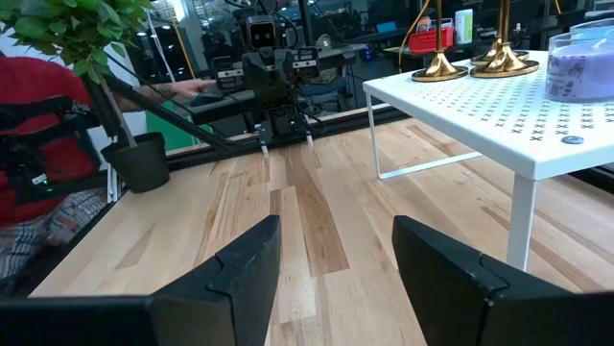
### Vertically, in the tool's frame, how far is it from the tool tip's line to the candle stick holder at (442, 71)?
43 millimetres up relative to the gripper axis.

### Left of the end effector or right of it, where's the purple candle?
The answer is right.

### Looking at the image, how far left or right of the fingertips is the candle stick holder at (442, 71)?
145 millimetres right, roughly.

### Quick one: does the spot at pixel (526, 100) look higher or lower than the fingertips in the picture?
In the picture, the spot at pixel (526, 100) appears higher than the fingertips.

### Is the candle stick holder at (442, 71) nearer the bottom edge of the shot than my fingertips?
No.

